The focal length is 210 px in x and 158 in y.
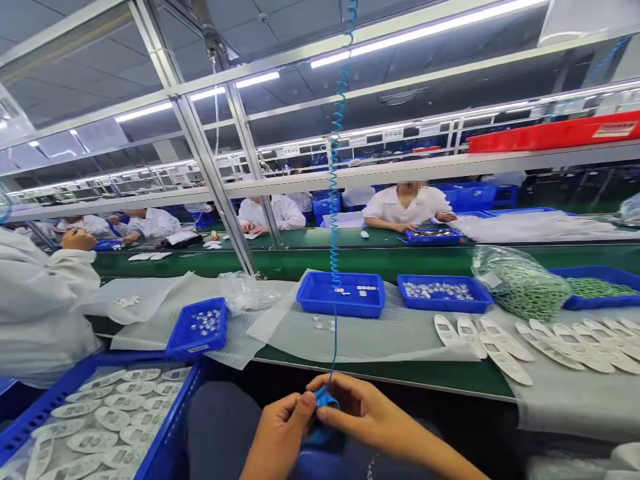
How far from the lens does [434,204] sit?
1.391 meters

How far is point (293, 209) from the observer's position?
1.610 m

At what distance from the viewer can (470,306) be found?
2.075 feet

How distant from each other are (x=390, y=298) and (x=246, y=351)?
1.501 feet

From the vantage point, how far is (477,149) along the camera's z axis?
731 millimetres

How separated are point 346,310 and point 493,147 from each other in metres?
0.730

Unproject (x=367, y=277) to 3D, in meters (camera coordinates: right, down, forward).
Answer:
(0.153, 0.166, 0.720)

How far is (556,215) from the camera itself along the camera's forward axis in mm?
1222

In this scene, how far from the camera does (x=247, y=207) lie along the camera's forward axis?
1.658 metres

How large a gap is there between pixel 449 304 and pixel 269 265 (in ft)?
4.373

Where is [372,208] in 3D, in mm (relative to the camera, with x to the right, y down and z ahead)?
(334, -275, 1441)

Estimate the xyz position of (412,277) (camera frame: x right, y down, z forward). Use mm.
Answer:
(300, 169, 744)

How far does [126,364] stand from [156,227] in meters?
1.528

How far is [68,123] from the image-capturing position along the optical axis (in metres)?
0.498

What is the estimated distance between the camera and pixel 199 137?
553 mm

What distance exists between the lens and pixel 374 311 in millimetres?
608
